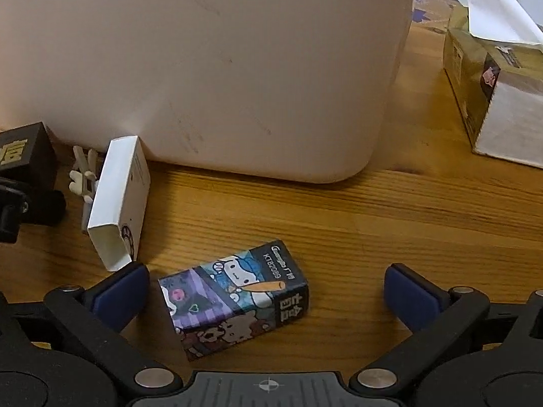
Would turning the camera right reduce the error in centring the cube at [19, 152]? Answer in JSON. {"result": "no"}
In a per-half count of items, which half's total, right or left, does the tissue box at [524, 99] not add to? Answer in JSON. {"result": "left"}
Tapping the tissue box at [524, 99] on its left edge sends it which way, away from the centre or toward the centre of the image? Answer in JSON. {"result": "away from the centre"}
